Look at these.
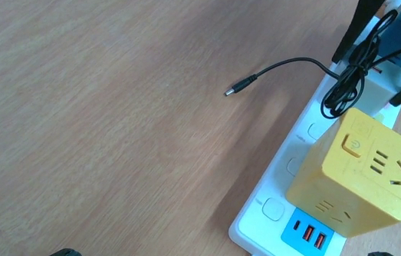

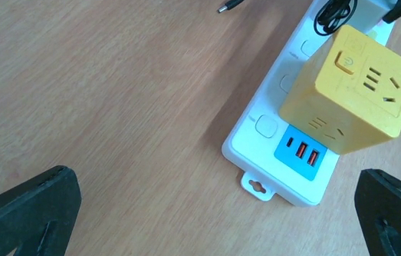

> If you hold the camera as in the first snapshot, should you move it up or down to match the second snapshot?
down
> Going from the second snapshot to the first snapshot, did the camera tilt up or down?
up
